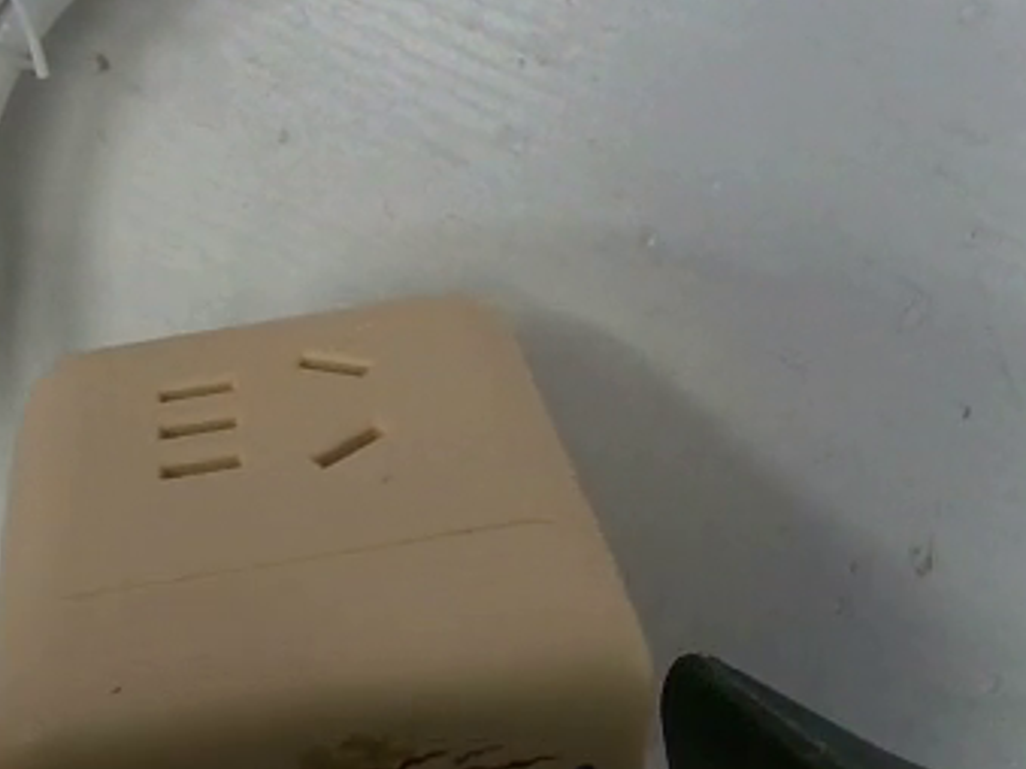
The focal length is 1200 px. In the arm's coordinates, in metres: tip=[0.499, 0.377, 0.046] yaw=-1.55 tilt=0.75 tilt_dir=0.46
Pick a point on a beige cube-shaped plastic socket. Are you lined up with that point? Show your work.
Beige cube-shaped plastic socket: pixel (298, 570)
Where the gripper would land, going straight down: (327, 685)
Gap right in the image: about 0.011 m, after correcting for the viewing angle (in raw pixels, the point is left of the landing spot)
Gap up in the image: about 0.023 m
Image right, in the arm's axes = (cos(yaw), sin(yaw)) = (cos(-1.55), sin(-1.55)) = (0.021, -1.000)
Image up, in the arm's axes = (-sin(yaw), cos(yaw)) = (1.000, 0.021)
Move = gap right * image right + gap up * image up = 0.011 * (0.021, -1.000) + 0.023 * (1.000, 0.021) = (0.023, -0.011) m
Target = tip + move = (0.499, 0.377) + (0.023, -0.011) = (0.522, 0.366) m
Length of the move = sqrt(0.023^2 + (-0.011)^2) = 0.025 m
Lined up (within 0.02 m)? 0.025 >= 0.02, so no
